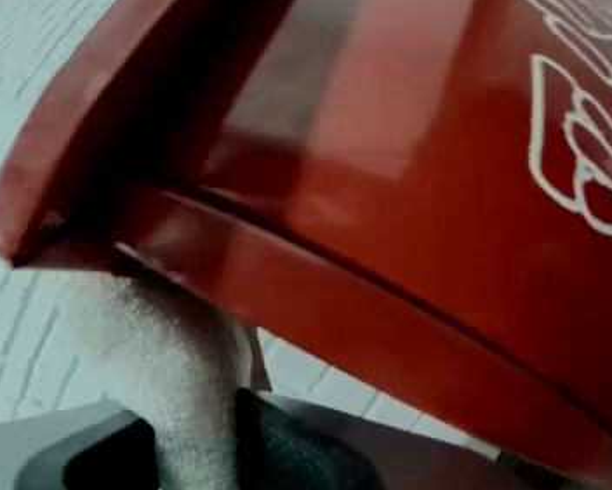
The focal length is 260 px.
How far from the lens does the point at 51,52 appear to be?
0.955 feet

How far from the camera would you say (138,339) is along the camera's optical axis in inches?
2.68

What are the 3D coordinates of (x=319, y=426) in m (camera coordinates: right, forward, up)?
(0.007, 0.069, -0.052)

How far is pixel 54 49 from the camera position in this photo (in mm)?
293

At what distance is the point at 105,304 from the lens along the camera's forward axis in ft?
0.223

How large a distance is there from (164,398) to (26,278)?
37.3 cm

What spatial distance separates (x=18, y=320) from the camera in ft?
0.691

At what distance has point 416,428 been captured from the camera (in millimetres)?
271

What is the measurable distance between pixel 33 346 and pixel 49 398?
0.079 meters

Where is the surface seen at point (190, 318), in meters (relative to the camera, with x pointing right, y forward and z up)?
(-0.037, 0.078, -0.025)

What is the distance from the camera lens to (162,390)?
0.066 meters

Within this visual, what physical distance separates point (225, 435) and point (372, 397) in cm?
23.8

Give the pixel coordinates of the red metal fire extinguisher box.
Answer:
(400,141)

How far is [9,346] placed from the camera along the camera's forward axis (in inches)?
7.86

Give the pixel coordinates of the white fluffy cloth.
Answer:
[159,350]
